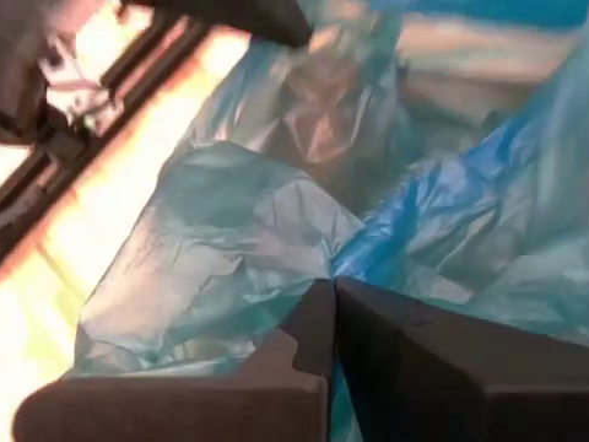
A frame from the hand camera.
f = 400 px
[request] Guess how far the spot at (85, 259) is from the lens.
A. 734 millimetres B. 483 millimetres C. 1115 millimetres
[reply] B
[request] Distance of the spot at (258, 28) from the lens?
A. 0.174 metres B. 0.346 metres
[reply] A
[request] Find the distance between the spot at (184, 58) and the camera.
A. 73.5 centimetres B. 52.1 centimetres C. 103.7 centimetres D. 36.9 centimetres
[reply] B
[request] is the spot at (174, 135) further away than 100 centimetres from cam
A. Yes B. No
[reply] B
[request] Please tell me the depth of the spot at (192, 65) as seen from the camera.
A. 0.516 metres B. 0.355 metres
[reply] A
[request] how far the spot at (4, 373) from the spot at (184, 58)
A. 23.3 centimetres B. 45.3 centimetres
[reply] B
